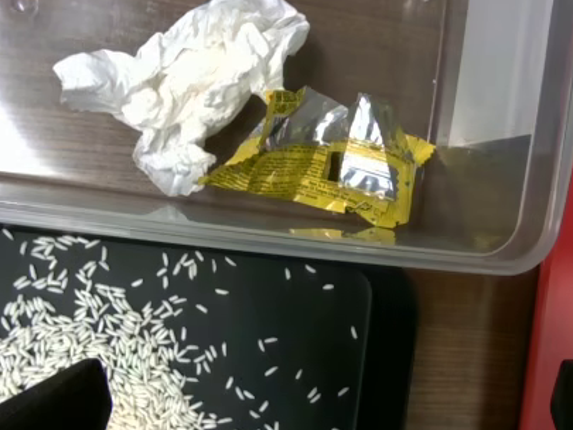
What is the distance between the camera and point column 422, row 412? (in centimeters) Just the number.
24.2
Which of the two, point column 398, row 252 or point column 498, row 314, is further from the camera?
point column 498, row 314
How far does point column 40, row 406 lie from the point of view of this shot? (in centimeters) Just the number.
7.8
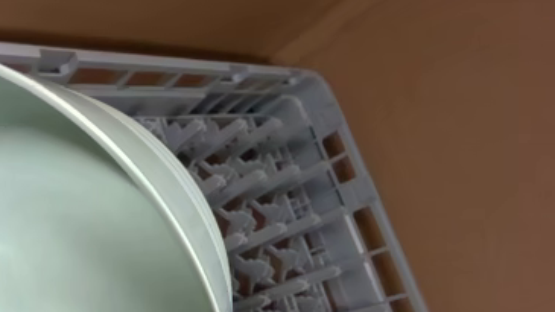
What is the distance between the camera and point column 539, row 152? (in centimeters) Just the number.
51.8
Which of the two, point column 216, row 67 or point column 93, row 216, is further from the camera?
point column 216, row 67
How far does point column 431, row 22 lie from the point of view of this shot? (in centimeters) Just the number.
57.0
